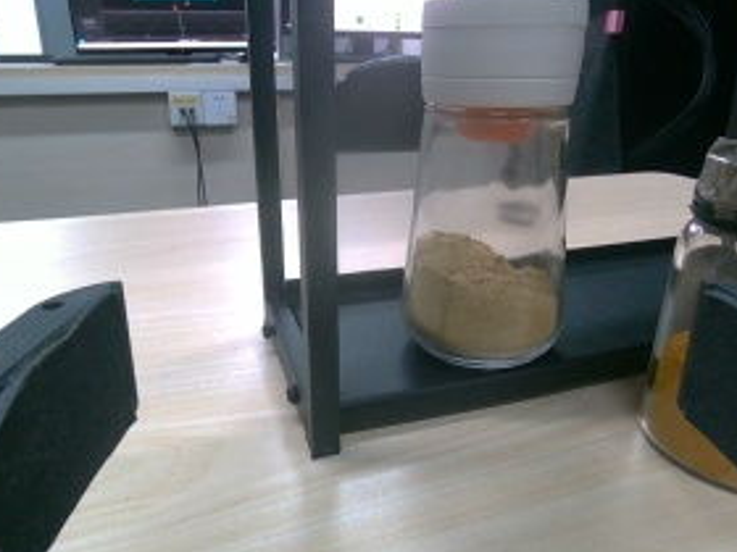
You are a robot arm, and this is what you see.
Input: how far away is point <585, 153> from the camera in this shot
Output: Point <585, 153> sits about 153 cm away.
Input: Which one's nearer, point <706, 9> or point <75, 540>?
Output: Point <75, 540> is closer.
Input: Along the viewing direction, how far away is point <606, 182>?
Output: Its depth is about 63 cm.
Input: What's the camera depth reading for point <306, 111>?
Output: 16 cm or so.
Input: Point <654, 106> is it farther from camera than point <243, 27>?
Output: No.
